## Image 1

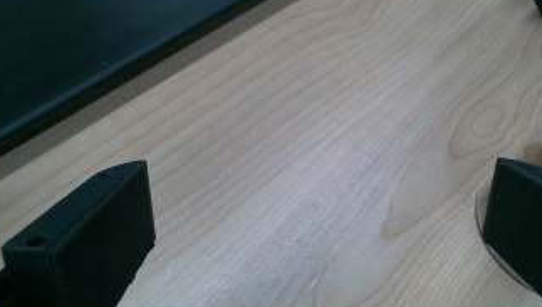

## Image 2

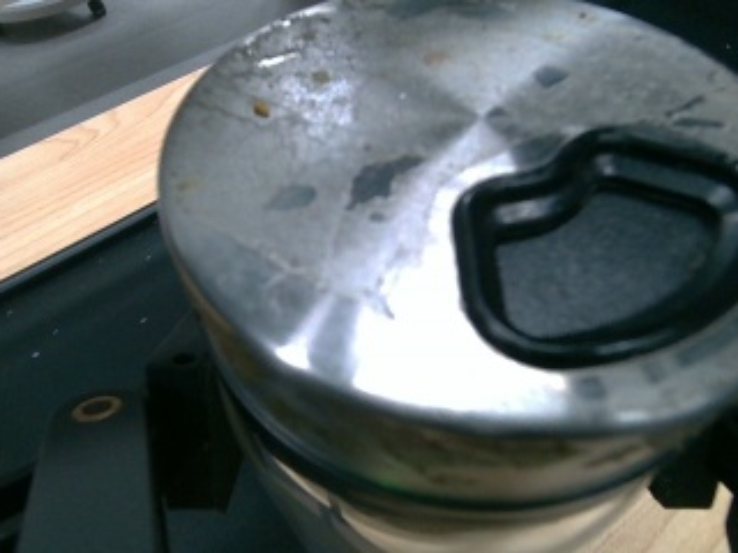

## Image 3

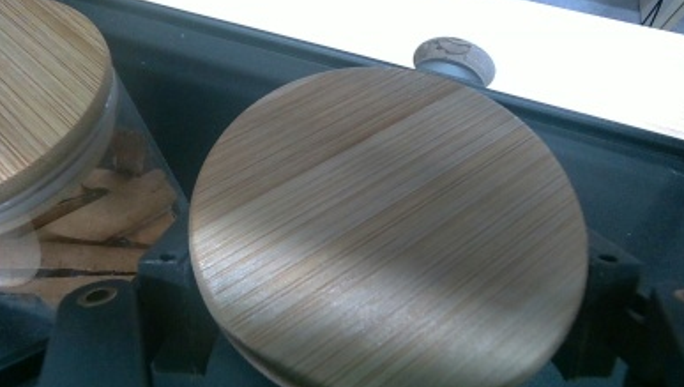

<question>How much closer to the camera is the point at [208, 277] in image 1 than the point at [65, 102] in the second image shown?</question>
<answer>115.1 centimeters.</answer>
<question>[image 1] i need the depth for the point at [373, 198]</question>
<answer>~21.2 centimeters.</answer>
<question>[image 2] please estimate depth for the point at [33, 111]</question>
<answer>~132.5 centimeters.</answer>
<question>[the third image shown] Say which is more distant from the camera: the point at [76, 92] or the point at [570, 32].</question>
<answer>The point at [570, 32].</answer>
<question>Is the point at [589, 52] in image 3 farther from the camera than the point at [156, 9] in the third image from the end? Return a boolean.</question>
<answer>False</answer>
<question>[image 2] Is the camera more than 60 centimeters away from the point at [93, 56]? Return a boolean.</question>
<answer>True</answer>
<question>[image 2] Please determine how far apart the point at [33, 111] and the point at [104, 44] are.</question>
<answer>~33.1 centimeters.</answer>
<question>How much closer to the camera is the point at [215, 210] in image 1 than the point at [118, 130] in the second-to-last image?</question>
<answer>6.6 centimeters.</answer>
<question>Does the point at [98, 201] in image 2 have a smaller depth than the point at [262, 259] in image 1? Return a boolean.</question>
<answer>False</answer>
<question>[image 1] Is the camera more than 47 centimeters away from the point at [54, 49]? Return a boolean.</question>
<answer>False</answer>
